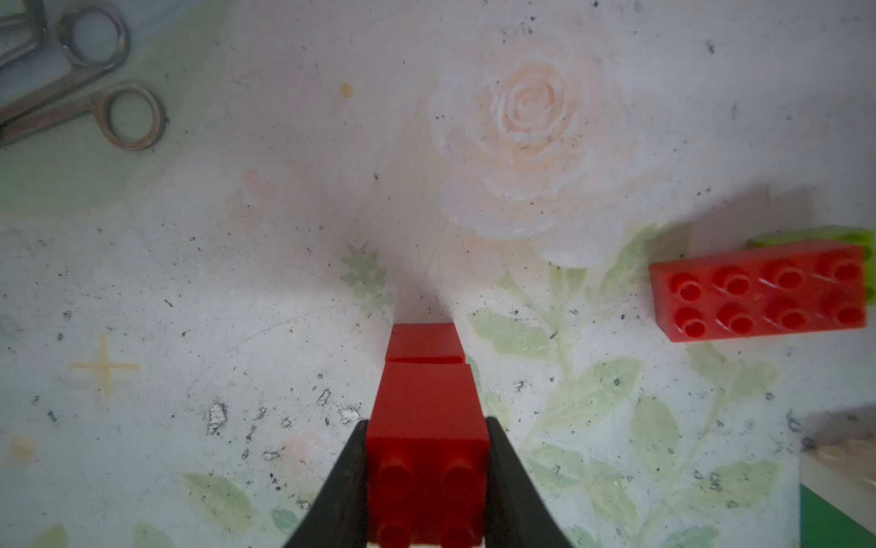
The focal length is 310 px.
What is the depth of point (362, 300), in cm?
15.6
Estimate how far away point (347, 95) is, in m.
0.145
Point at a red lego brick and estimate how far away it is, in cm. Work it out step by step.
Location: (427, 440)
Endpoints: (367, 454), (487, 454)
Span in pixels = 487 - 367 = 120 px
True span ≈ 3.0 cm
Distance = focal length * true span / span in pixels = 310 * 3.0 / 120 = 7.8 cm
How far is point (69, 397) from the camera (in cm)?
15.9
